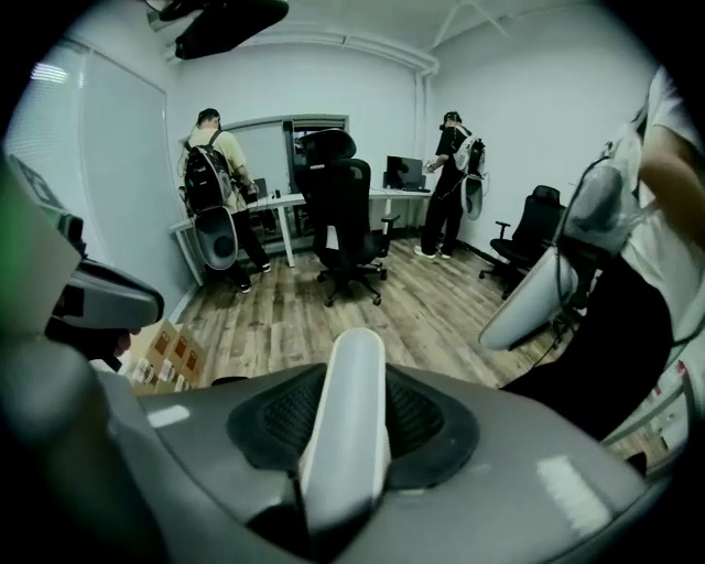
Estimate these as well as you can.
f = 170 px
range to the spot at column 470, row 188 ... 1405mm
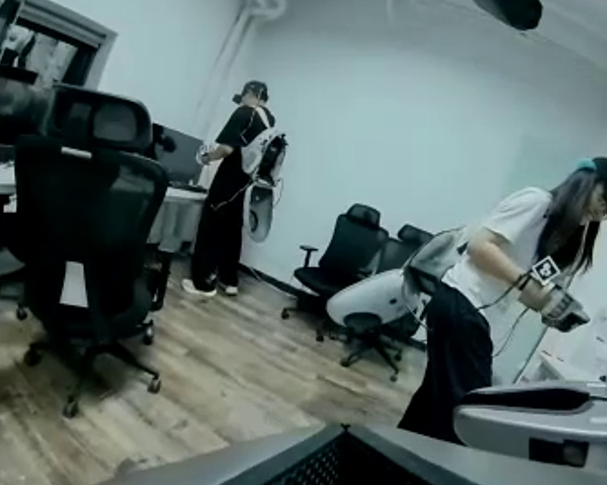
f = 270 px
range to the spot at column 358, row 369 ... 1857mm
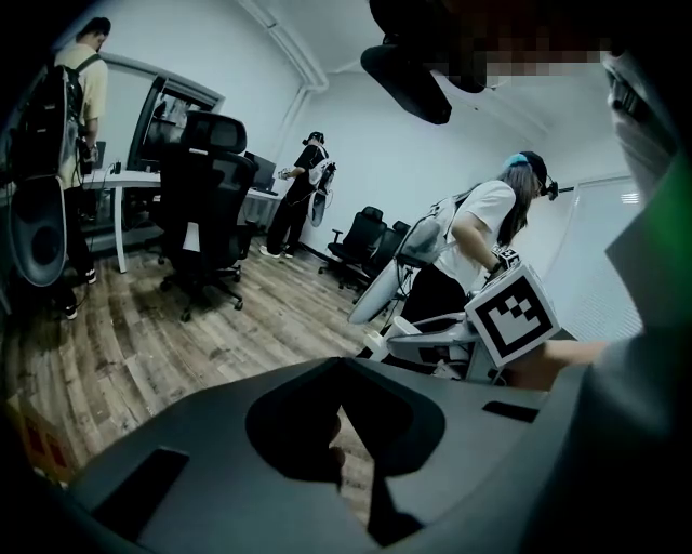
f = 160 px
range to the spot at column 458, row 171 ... 1854mm
